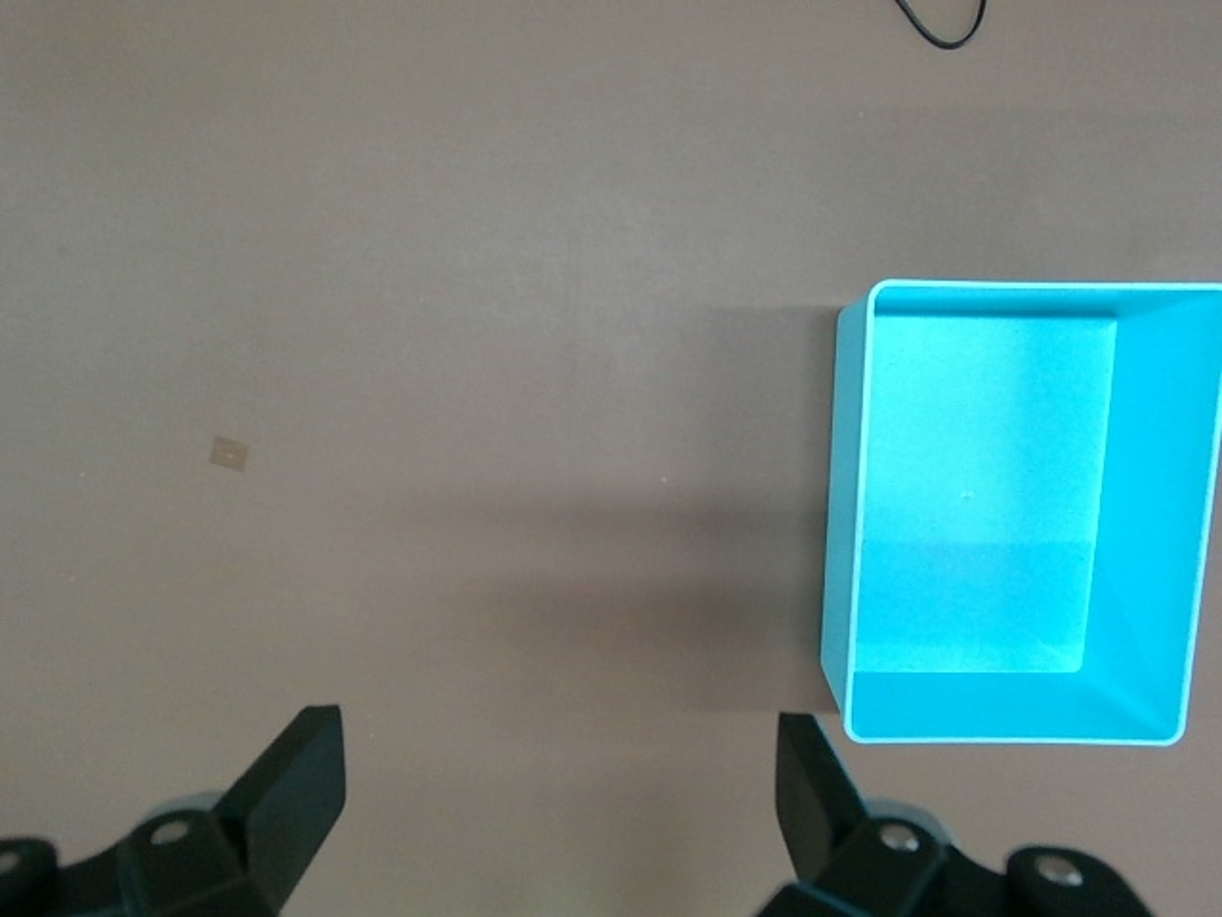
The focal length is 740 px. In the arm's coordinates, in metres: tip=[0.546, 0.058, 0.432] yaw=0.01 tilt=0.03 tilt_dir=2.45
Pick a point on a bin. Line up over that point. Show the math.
Bin: at (850, 575)
Where the gripper would land: (607, 481)
Offset right in the image ≈ 0.170 m
Offset up in the image ≈ -0.057 m
Image right, in the arm's axes = (cos(yaw), sin(yaw)) = (cos(0.01), sin(0.01)) = (1.000, 0.010)
Image up, in the arm's axes = (-sin(yaw), cos(yaw)) = (-0.010, 1.000)
Move = offset right × image right + offset up × image up = 0.170 × (1.000, 0.010) + (-0.057) × (-0.010, 1.000) = (0.171, -0.055) m
Target = tip + move = (0.546, 0.058) + (0.171, -0.055) = (0.717, 0.003) m
Distance to move = √(0.171² + (-0.055)²) = 0.180 m
Lined up before the move (within 0.02 m)? 0.180 ≥ 0.02, so no
